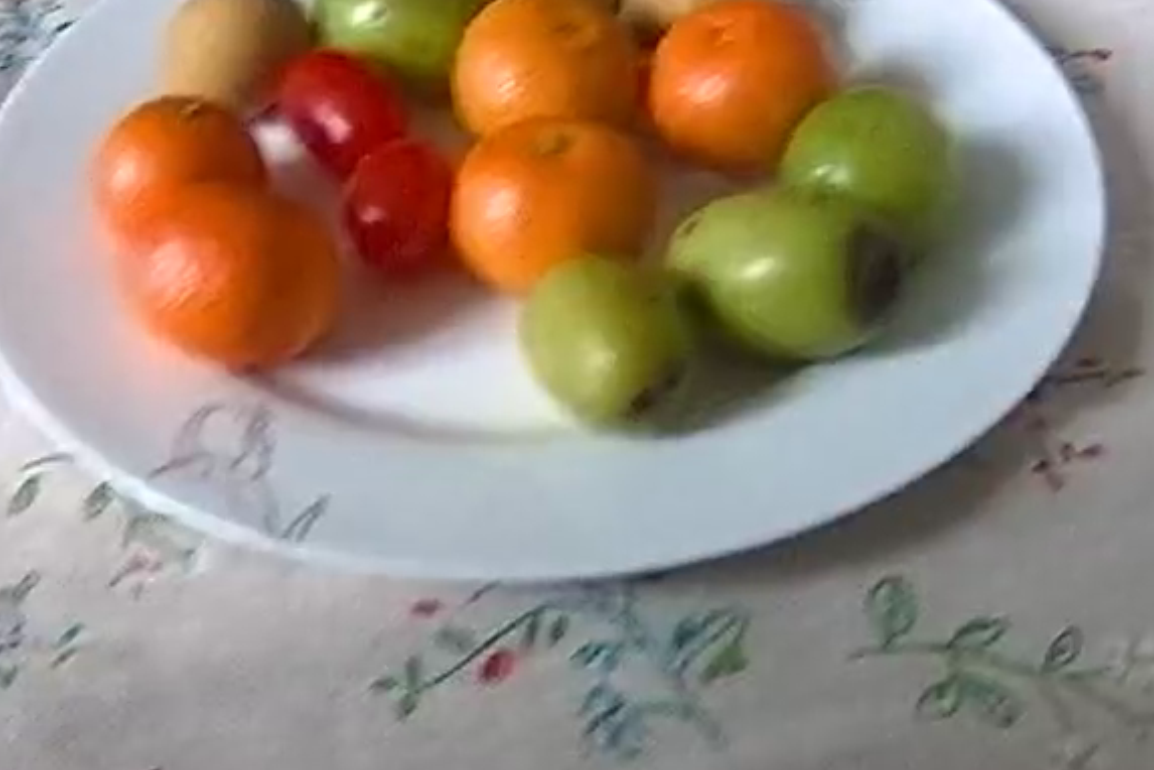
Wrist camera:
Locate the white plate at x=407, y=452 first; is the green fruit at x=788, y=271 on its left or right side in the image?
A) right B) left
A
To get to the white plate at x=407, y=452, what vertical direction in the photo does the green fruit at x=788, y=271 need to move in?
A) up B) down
B
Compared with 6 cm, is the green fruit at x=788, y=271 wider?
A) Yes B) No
B
